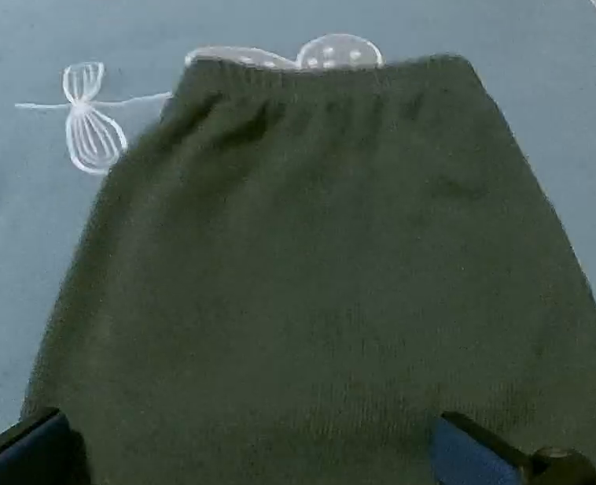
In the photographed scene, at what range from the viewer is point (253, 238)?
0.610 feet

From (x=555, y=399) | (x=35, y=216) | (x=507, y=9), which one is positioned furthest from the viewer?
(x=507, y=9)

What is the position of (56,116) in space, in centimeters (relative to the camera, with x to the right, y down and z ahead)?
(-14.2, -7.7, 32.2)

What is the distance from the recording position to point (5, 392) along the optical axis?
0.194m

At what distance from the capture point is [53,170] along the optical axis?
0.937ft

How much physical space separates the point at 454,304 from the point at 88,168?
0.200 m

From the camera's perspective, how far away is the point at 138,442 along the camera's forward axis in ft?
0.457

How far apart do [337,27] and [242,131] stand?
21.4cm

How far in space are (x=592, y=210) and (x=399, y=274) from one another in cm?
14.6

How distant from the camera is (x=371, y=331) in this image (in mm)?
165

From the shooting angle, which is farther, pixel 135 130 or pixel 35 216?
pixel 135 130

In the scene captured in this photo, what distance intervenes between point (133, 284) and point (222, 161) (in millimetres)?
58

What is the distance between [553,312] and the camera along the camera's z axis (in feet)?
0.564

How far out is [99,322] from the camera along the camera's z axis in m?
0.165

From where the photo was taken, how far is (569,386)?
6.15 inches

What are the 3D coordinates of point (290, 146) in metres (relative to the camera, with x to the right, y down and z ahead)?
(-0.003, -0.035, 0.213)

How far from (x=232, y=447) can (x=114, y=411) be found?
3.3cm

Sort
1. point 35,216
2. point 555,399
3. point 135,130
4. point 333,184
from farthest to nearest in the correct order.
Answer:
point 135,130 > point 35,216 > point 333,184 > point 555,399

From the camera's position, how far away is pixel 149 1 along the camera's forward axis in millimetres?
434

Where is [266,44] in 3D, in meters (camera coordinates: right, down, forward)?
(-0.019, -0.132, 0.375)

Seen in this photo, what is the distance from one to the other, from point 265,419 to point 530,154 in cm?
21.8

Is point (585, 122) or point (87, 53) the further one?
point (87, 53)

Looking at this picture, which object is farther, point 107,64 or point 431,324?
point 107,64
